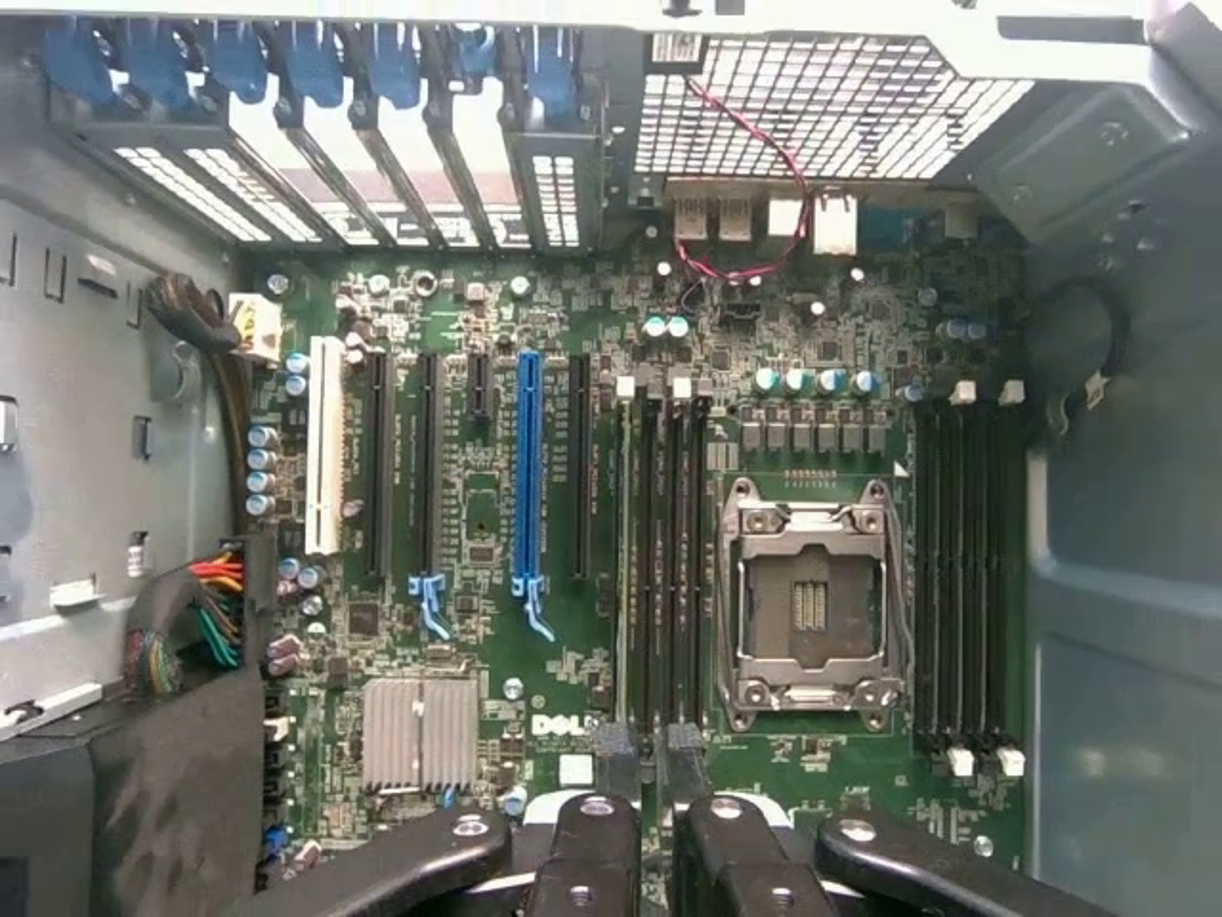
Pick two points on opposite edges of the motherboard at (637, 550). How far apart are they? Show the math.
Real span ≈ 30.6 cm
Opposite edges: (279, 550), (1020, 550)
Span in the image = 1020 - 279 = 741 px
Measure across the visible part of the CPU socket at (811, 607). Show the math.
Real span ≈ 8.4 cm
Opposite edges: (811, 503), (811, 709)
Span in the image = 709 - 503 = 206 px
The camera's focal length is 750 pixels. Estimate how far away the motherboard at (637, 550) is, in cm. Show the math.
Depth = focal length · real span / span in the image = 750 · 30.6 / 741 = 31.0 cm
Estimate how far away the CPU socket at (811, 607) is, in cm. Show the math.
Depth = focal length · real span / span in the image = 750 · 8.4 / 206 = 30.6 cm
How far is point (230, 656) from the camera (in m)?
0.282
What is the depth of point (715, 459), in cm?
31.2
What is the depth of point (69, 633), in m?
0.215
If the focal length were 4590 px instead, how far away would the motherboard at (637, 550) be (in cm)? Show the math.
Depth = focal length · real span / span in the image = 4590 · 30.6 / 741 = 189.5 cm
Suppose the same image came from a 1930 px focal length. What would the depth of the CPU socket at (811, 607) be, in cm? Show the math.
Depth = focal length · real span / span in the image = 1930 · 8.4 / 206 = 78.7 cm
